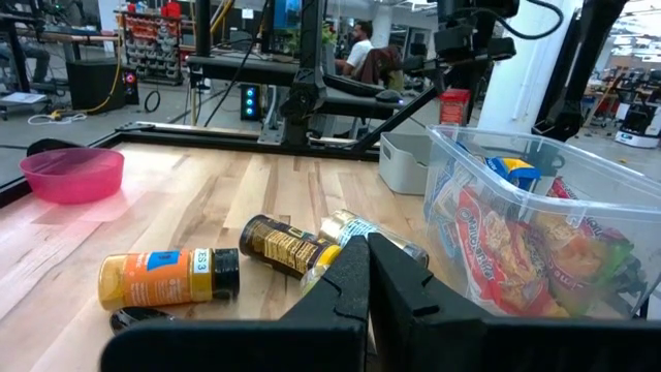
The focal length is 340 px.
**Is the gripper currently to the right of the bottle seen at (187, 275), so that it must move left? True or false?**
True.

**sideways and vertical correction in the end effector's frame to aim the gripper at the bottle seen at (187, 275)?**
Left 13.5 cm, down 11.0 cm.

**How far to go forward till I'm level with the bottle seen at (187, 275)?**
14.4 cm.

